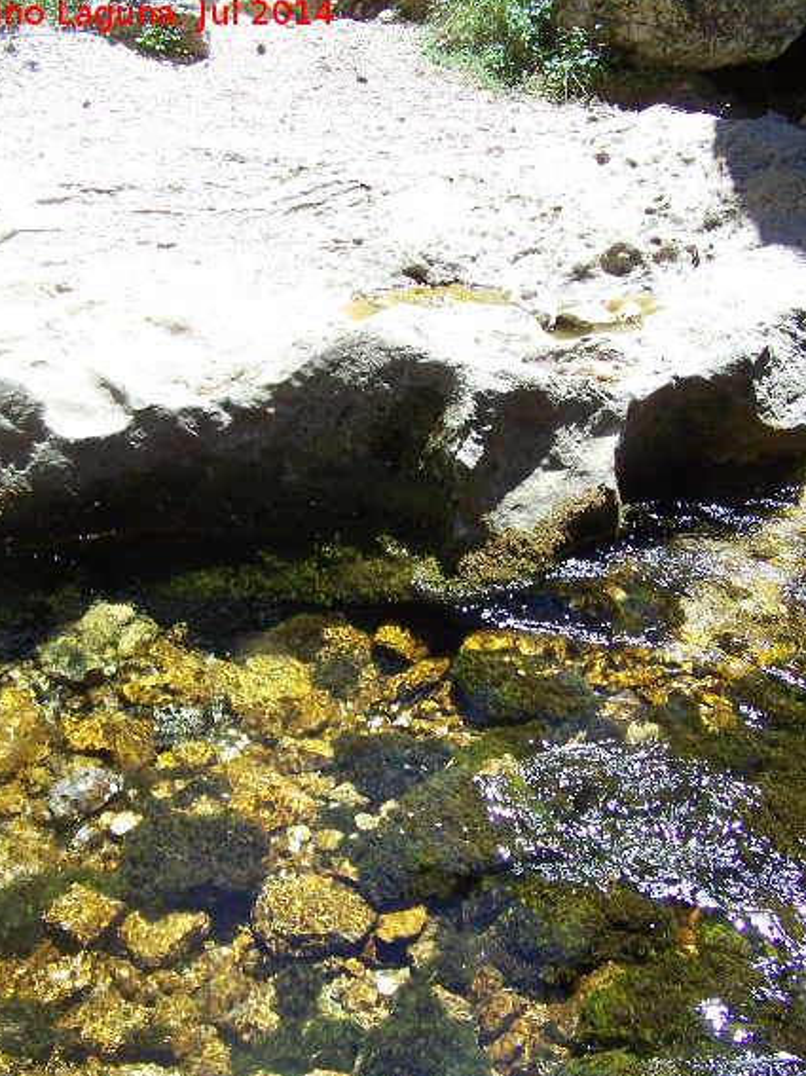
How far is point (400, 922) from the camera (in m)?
3.027
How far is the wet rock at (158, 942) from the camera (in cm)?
301.2
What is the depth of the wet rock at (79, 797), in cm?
341.8
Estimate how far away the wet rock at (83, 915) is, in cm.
304.1
